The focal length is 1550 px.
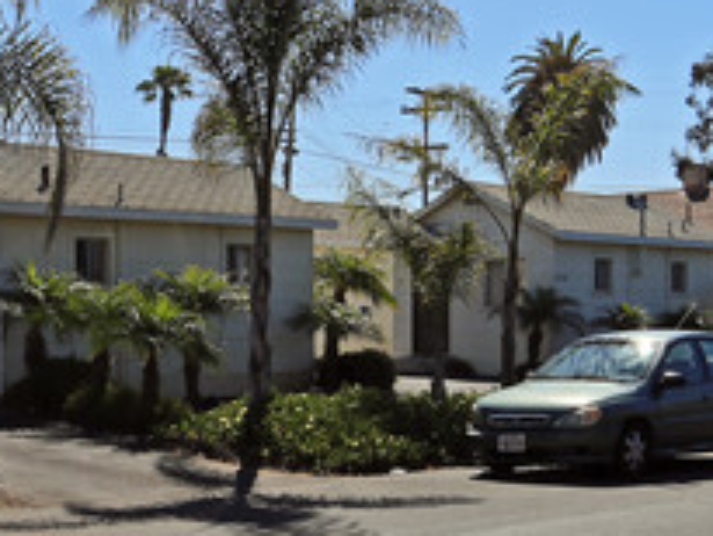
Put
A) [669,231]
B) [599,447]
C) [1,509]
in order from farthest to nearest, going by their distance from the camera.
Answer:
[669,231] > [599,447] > [1,509]

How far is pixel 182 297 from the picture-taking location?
2070cm

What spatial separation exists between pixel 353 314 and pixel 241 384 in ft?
7.29

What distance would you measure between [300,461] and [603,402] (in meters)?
3.05

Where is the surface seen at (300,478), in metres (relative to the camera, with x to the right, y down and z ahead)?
(-0.57, 2.09, 15.69)

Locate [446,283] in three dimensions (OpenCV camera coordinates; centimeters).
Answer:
(128, 23, 2370)

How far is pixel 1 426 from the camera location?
19167mm

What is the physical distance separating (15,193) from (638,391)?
1001 centimetres

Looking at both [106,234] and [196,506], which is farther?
[106,234]

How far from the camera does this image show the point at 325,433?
55.1ft

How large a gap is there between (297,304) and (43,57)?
13.7 m

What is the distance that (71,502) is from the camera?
13.2 metres

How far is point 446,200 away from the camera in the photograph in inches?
1189

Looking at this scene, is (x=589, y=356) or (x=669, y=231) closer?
(x=589, y=356)

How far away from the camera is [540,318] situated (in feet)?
105

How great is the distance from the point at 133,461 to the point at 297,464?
1714 mm

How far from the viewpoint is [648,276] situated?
36405 mm

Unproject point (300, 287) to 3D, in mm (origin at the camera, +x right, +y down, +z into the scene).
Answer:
(-964, 325, 26669)

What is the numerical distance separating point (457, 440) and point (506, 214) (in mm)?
16307

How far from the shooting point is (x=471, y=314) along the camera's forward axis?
34955mm

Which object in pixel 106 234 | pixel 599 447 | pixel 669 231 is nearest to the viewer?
pixel 599 447

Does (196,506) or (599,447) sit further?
(599,447)

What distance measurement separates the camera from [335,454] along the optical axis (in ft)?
53.8
